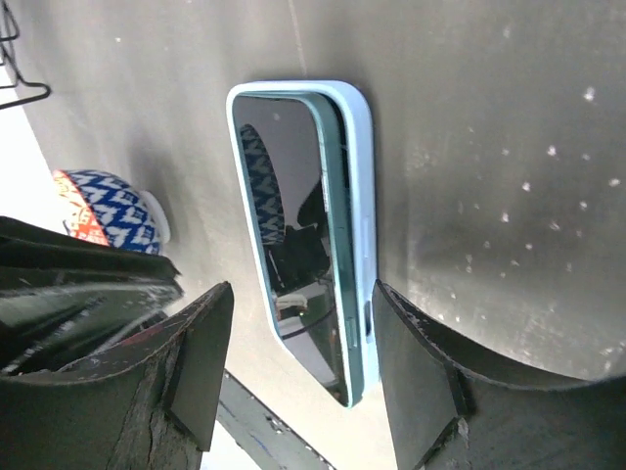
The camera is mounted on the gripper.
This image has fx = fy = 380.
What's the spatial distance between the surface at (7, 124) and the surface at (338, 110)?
65.2 cm

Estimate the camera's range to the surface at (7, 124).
56.8 cm

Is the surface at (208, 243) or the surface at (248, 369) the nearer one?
the surface at (208, 243)

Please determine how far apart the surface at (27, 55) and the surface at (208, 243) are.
33.3 cm

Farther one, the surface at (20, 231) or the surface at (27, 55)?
the surface at (27, 55)

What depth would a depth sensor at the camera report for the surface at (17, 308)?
15.8 cm

